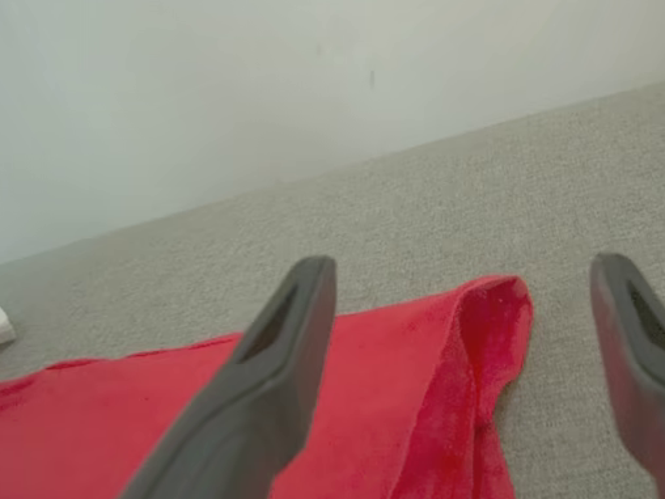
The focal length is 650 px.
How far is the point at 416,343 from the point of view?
0.20 m

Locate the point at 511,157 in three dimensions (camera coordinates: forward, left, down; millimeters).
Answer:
(284, -81, -42)

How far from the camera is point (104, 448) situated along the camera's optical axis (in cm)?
22.0

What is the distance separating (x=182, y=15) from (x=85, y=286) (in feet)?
0.78

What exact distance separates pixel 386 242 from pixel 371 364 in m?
0.07

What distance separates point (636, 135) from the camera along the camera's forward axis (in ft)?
0.85

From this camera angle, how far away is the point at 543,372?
7.19 inches

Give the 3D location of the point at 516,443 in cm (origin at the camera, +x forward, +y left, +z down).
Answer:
(16.9, -4.9, 5.2)

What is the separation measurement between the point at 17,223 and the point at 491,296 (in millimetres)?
529

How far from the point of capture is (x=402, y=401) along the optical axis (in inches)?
7.32

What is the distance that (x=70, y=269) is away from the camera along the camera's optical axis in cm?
37.0

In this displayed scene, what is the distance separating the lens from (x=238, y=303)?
0.27 meters

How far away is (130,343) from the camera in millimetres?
282

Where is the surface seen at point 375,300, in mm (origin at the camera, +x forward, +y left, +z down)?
(238, -16, 19)

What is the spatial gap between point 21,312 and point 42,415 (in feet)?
0.39

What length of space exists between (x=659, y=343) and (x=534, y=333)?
12.0cm

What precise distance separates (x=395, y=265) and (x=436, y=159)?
0.08 m

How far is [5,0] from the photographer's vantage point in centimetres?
50.9
